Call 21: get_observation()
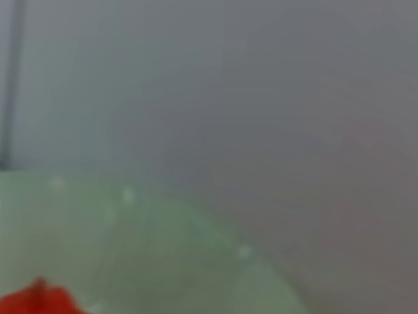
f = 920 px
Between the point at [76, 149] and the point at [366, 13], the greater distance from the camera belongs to the point at [76, 149].
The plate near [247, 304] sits 0.423m from the camera.
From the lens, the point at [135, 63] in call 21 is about 0.456m away.
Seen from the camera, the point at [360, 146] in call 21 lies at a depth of 0.399m.
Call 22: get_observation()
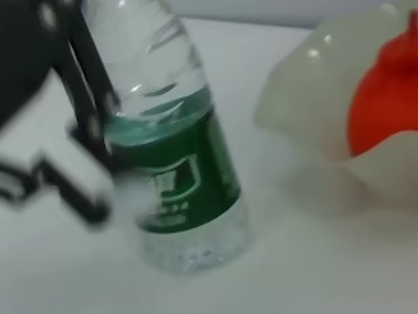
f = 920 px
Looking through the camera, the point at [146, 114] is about 0.449m away.
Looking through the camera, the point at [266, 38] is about 0.778m away.
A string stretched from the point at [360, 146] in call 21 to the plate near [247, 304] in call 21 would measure 0.088m.
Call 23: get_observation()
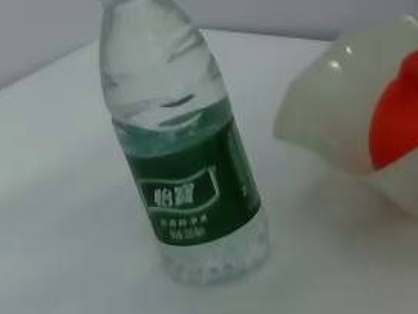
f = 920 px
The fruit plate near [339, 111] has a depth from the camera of 0.547m.
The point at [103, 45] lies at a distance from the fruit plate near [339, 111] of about 0.163m.
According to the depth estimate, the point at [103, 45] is 0.446m from the camera.
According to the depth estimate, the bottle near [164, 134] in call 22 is 0.452m from the camera.
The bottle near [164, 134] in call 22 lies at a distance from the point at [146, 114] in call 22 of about 0.013m.
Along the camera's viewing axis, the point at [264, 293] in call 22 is 0.457m out.
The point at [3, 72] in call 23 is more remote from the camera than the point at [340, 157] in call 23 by 0.432m.
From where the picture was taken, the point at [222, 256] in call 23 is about 0.472m away.
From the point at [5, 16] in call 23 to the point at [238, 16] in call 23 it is 0.245m.
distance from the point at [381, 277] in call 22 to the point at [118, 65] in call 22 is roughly 0.160m
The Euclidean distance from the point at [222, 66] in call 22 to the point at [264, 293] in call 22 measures 0.327m.
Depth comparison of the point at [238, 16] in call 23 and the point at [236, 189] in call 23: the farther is the point at [238, 16] in call 23.
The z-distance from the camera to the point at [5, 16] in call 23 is 0.931m.
